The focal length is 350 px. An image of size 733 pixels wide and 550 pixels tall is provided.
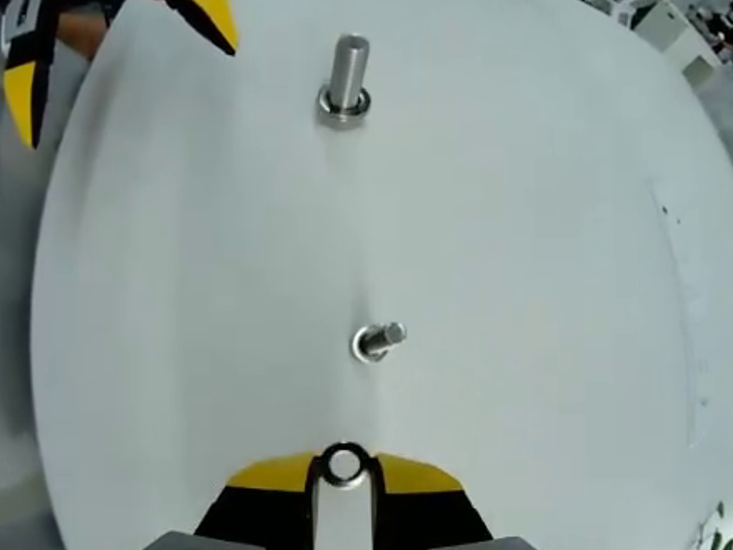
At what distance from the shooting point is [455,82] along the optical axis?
0.878ft

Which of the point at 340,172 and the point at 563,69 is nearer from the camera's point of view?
the point at 340,172

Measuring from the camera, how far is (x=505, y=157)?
0.826 ft

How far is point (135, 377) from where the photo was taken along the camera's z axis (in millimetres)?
163

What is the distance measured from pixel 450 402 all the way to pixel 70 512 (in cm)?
25.7

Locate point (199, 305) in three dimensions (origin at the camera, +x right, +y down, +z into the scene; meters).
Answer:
(-0.093, 0.016, 0.181)

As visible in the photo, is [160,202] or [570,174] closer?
[160,202]

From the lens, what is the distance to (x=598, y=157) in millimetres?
284

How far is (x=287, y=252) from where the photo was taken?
0.199 m

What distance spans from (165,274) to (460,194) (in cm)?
19.5

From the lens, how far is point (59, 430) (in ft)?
0.462

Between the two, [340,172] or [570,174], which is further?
[570,174]

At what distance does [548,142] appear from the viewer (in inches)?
10.64

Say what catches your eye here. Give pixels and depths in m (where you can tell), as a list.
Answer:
- small washer [344,452]
- large bolt [347,79]: 0.192 m
- small bolt [375,340]

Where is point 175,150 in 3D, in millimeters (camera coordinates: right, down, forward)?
(-126, -87, 205)

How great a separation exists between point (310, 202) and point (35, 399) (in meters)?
0.226

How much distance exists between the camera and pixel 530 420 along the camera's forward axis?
19.9cm

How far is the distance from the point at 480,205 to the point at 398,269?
79 mm
